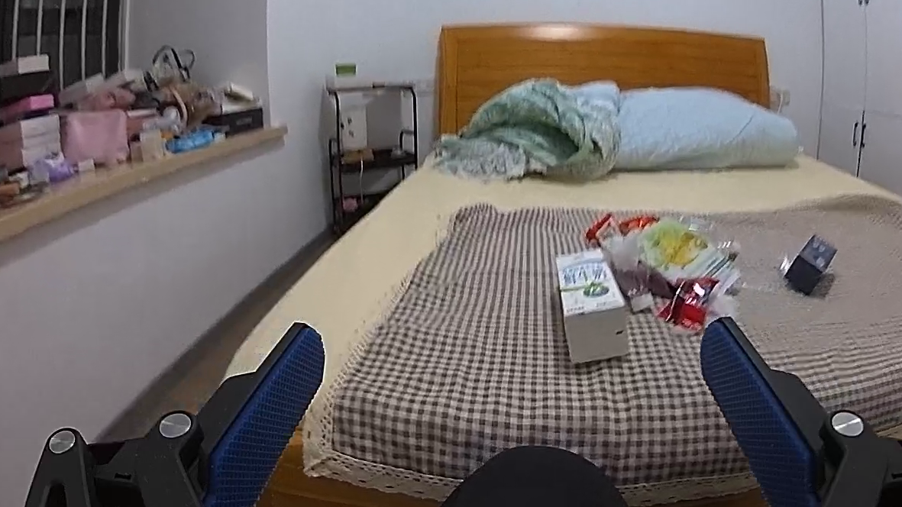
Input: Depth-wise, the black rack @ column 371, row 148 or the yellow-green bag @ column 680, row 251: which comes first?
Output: yellow-green bag
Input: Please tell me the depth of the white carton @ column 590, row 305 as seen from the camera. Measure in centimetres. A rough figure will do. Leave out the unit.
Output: 52
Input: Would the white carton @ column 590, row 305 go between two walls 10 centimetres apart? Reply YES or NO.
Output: YES
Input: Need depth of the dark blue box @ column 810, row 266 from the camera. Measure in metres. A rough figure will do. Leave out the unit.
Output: 0.67
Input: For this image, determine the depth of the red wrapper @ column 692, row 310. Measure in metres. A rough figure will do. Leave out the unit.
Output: 0.59
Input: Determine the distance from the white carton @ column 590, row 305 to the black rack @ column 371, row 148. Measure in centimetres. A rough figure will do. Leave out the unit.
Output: 183
